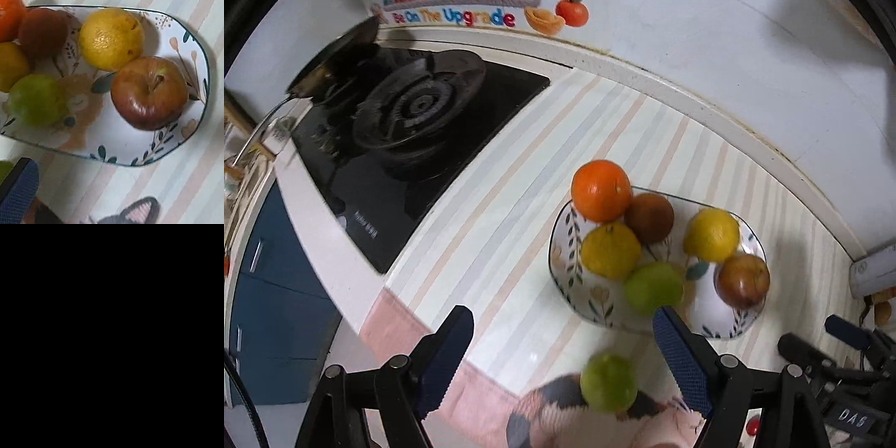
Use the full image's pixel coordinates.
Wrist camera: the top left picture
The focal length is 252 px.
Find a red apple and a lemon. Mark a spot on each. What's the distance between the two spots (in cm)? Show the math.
Red apple: pixel (149, 92), depth: about 19.6 cm
Lemon: pixel (111, 39), depth: about 21.2 cm
Gap in the image plane: about 5.5 cm
Depth gap = 21.2 - 19.6 = 1.6 cm
Total distance = sqrt(gap in the image plane^2 + depth gap^2) = sqrt(5.5^2 + 1.6^2) = 5.7 cm
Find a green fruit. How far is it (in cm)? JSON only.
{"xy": [38, 100], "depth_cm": 22.0}
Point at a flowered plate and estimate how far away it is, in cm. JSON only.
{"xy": [198, 60], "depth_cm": 23.5}
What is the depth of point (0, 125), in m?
0.254
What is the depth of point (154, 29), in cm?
25.8
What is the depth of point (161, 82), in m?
0.196
